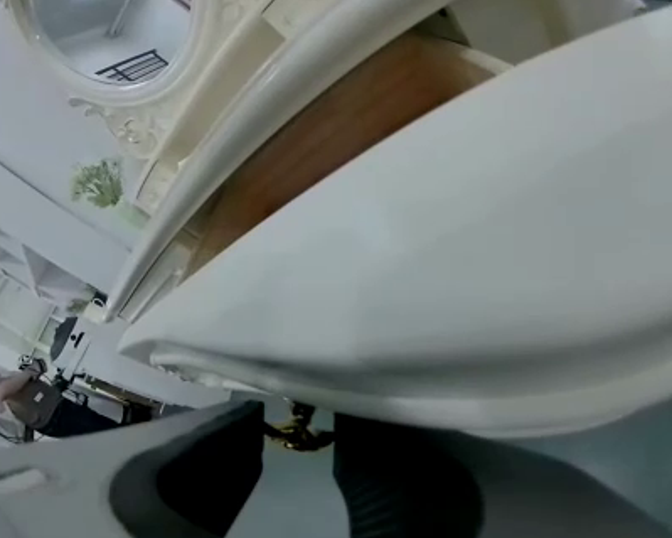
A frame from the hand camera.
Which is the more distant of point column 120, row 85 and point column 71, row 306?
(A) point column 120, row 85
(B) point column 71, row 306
B
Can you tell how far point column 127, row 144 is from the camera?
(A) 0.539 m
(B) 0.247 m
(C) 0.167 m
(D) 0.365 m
A
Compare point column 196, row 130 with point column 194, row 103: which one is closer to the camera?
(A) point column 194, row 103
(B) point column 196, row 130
A
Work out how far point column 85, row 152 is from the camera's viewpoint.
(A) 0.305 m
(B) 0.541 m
B
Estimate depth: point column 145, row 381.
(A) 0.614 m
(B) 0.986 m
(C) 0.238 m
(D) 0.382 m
B
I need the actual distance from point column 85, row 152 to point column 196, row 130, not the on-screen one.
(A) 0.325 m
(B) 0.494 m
B
